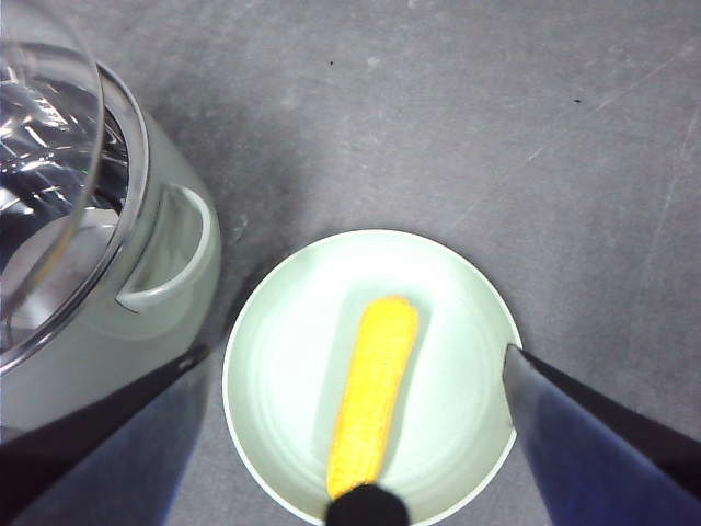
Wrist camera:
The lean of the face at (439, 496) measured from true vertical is 42 deg.
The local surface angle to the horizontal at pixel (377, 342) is 3 deg.
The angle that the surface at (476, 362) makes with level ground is 10 deg.
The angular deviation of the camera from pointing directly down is 24 deg.
